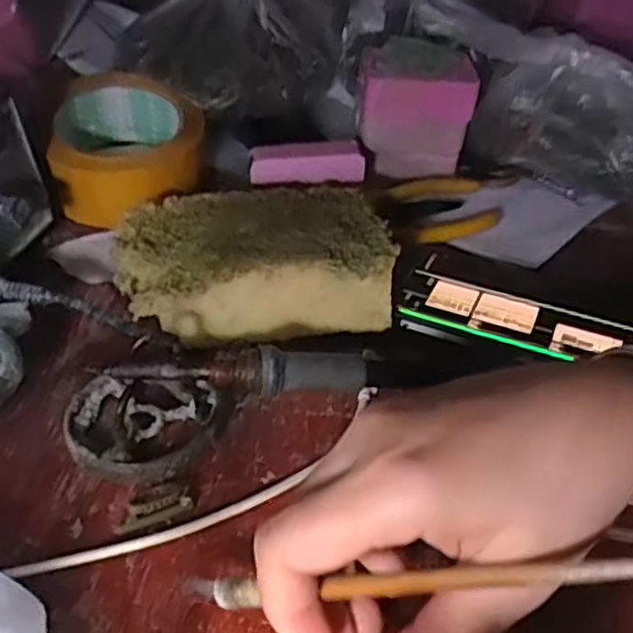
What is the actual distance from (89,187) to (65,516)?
0.726 ft

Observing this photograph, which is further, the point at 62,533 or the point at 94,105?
the point at 94,105

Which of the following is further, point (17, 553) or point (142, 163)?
point (142, 163)

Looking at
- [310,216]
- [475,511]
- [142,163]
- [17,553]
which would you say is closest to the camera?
[475,511]

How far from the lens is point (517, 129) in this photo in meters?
0.50

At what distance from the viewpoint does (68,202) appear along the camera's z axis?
454 mm

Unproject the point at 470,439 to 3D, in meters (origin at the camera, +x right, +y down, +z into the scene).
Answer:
(0.044, 0.035, 0.202)

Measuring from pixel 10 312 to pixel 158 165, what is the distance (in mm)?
156

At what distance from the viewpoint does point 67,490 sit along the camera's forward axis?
307mm

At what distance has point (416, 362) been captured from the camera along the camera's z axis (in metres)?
0.38

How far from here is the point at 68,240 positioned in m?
0.45

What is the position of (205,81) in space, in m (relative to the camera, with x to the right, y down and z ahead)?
(-0.070, -0.149, 0.479)

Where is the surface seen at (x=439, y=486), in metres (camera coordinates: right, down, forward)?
(0.034, 0.047, 0.195)

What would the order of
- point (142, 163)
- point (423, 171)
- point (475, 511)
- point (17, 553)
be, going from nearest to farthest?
1. point (475, 511)
2. point (17, 553)
3. point (142, 163)
4. point (423, 171)

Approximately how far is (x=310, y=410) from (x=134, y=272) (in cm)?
11.3

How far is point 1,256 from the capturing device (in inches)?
15.95

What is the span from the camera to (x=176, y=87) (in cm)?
48.0

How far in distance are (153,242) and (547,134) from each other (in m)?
0.27

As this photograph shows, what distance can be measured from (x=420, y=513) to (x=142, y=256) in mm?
229

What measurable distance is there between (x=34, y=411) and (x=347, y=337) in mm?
158

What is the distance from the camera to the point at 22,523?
0.963ft

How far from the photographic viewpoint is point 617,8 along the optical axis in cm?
57.4

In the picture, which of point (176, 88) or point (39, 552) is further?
point (176, 88)
